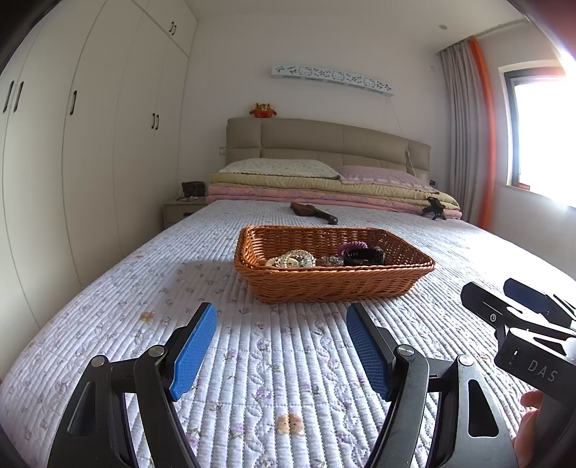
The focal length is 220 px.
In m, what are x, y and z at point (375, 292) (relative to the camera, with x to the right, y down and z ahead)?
(0.131, 0.064, 0.292)

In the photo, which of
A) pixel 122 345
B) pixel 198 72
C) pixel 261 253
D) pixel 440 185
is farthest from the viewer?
pixel 440 185

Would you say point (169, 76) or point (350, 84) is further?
point (350, 84)

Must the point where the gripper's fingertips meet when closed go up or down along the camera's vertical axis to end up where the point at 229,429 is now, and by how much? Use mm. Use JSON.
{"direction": "down", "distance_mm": 99}

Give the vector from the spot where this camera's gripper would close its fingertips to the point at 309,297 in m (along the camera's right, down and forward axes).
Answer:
(0.034, 0.031, 0.152)

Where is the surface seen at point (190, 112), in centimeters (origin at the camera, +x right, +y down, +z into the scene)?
(-86.8, -125.5, 167.6)

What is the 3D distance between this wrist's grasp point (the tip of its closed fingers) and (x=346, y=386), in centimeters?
10.9

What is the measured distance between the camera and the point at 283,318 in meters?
0.257

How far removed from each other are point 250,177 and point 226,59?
1.480 metres

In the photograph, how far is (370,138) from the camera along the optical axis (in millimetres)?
1660

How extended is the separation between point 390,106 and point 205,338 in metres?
2.370

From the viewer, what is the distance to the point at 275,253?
408 millimetres

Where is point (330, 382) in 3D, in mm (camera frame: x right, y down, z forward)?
(42, 120, 168)

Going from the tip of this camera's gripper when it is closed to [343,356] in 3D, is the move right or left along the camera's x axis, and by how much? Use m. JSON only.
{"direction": "right", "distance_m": 0.060}

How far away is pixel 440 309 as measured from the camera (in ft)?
0.877

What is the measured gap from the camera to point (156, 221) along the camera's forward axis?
5.067ft

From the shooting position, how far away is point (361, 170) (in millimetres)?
1324

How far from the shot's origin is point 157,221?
1554mm

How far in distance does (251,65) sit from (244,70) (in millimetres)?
85

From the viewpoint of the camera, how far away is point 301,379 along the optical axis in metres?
0.171

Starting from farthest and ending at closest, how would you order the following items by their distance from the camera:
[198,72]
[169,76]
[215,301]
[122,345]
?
1. [198,72]
2. [169,76]
3. [215,301]
4. [122,345]

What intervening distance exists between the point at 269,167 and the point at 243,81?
3.783 feet

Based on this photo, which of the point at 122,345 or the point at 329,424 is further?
the point at 122,345

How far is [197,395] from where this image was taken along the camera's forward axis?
0.470 feet

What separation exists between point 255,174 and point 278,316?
1.065m

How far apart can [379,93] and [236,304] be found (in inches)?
89.92

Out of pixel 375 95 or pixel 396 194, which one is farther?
pixel 375 95
